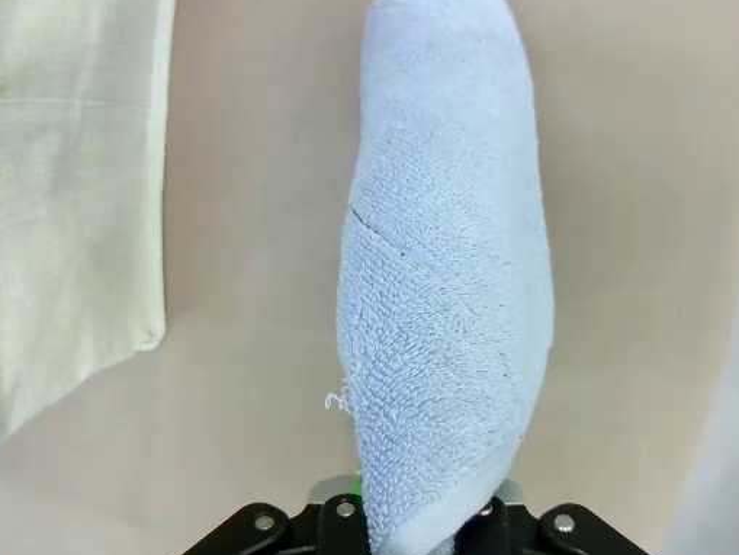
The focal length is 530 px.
The periwinkle towel @ (443, 310) appears at a camera distance of 118 mm.
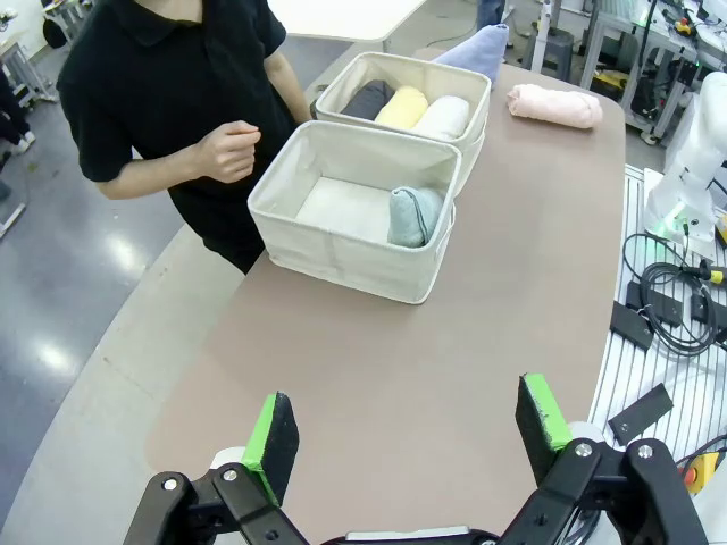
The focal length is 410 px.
The dark grey rolled towel @ (366, 99) appears at a camera distance of 787 mm.
